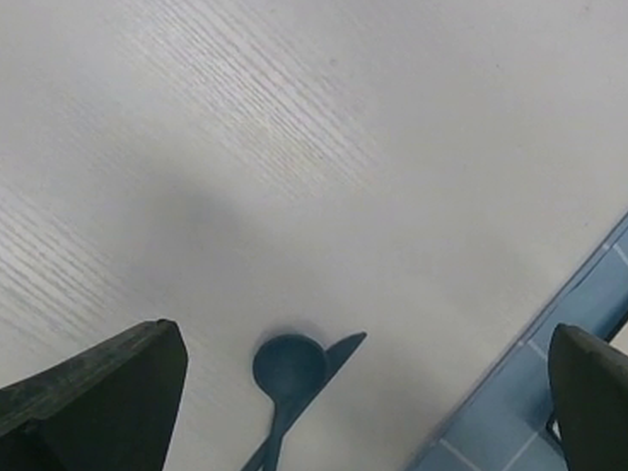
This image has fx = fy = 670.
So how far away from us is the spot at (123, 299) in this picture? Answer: 35.6 centimetres.
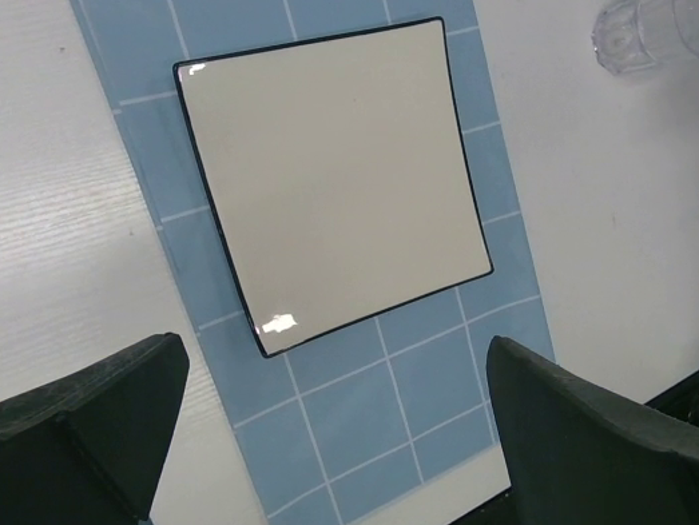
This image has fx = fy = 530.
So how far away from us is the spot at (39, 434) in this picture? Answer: 8.0 centimetres.
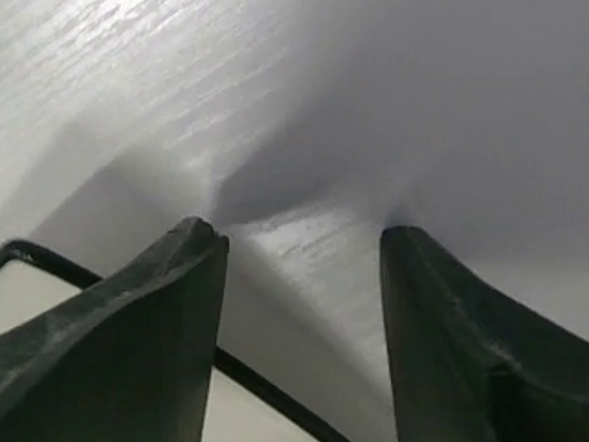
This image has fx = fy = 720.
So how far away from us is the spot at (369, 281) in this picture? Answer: 15.7 centimetres.
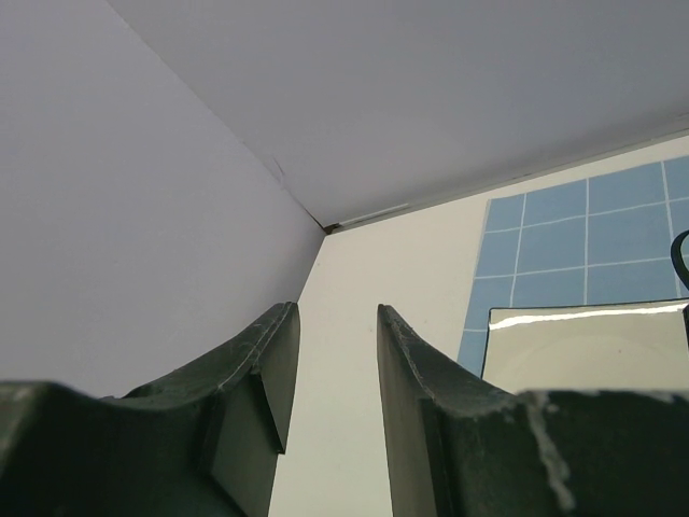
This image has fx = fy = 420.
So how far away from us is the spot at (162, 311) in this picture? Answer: 62.4 centimetres.
